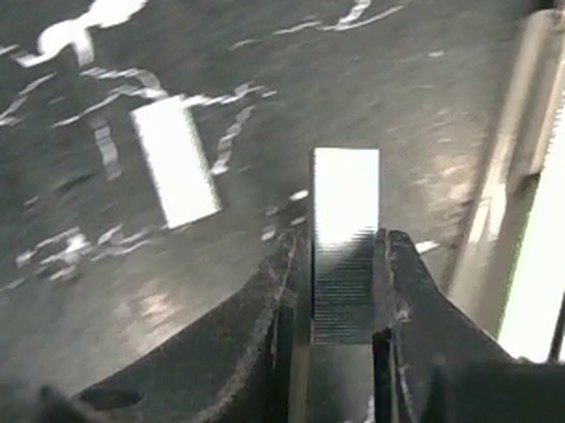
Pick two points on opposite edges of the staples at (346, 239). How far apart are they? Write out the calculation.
Real span ≈ 3.5 cm
Edges: (346, 148), (346, 343)
Span in pixels = 343 - 148 = 195 px
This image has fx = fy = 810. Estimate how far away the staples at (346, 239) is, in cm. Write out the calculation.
Distance from the camera = focal length · real span / span in pixels = 810 · 3.5 / 195 = 14.5 cm
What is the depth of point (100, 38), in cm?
21.6
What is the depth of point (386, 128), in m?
0.218
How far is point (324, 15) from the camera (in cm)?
22.0
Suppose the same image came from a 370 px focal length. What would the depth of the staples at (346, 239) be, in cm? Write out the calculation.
Distance from the camera = focal length · real span / span in pixels = 370 · 3.5 / 195 = 6.6 cm
